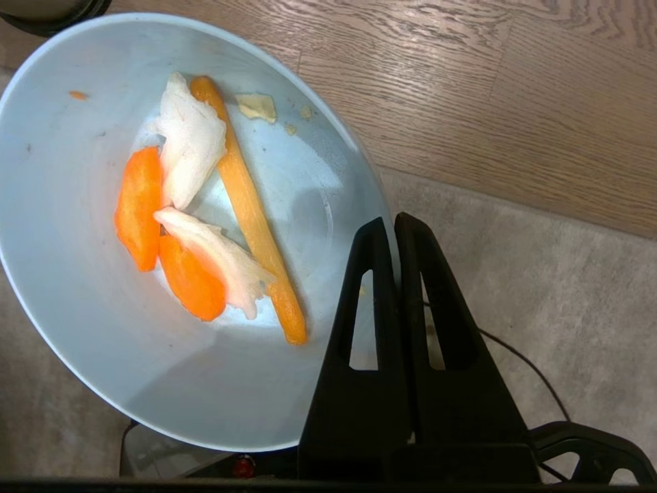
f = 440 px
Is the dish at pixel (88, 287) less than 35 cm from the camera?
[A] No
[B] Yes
B
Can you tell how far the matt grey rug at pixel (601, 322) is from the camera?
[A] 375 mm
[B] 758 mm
B
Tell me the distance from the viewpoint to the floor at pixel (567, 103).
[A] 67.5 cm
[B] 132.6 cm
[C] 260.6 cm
A
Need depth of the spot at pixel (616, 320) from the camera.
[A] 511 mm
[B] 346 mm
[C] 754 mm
C
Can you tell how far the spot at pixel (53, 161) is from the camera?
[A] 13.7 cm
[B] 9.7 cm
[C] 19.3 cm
A
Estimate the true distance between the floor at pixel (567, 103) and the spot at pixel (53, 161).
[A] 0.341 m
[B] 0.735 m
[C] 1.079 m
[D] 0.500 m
B
